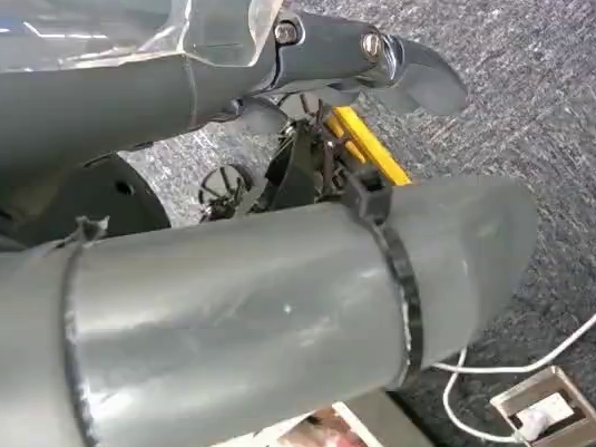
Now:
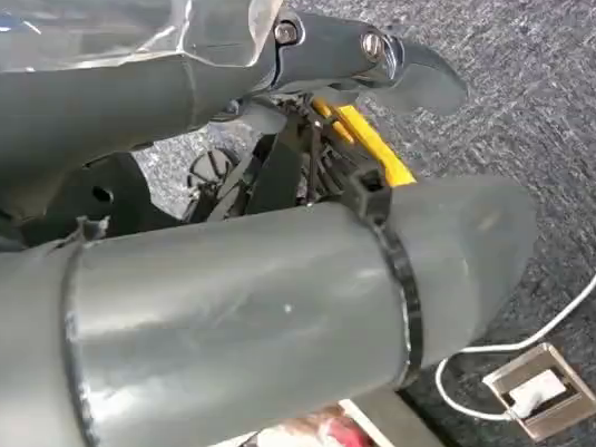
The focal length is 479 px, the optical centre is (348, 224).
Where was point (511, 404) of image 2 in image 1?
[519, 426]
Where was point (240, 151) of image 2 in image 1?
[251, 167]
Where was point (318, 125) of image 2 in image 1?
[330, 145]
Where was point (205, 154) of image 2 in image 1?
[217, 169]
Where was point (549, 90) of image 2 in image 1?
[562, 116]
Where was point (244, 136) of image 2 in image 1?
[256, 153]
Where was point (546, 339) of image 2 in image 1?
[555, 362]
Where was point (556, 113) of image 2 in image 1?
[569, 138]
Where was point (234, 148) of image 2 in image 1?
[246, 165]
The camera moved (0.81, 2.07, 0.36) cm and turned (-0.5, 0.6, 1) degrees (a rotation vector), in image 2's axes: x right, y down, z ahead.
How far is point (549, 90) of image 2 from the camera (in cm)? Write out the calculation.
In image 1: (562, 116)
Lens distortion: small
Without the rotation = (562, 116) rotated by (0.5, -0.6, -1) degrees = (554, 108)
Parallax in y = 108 - 90 = 18 px
Pixels from centre = 108 - 224 = -116 px
Depth = (focal length · move down - pixels from centre · move ahead) / parallax = (479 · 2.07 - (-116) · 0.36) / 18 = (991.53 - (-41.76)) / 18 = 1033.29 / 18 = 57.4 cm
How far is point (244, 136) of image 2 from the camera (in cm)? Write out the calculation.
In image 1: (256, 153)
Lens distortion: small
Without the rotation = (256, 153) rotated by (0.5, -0.6, -1) degrees = (249, 150)
Parallax in y = 150 - 136 = 14 px
Pixels from centre = 150 - 224 = -74 px
Depth = (focal length · move down - pixels from centre · move ahead) / parallax = (479 · 2.07 - (-74) · 0.36) / 14 = (991.53 - (-26.64)) / 14 = 1018.17 / 14 = 72.7 cm
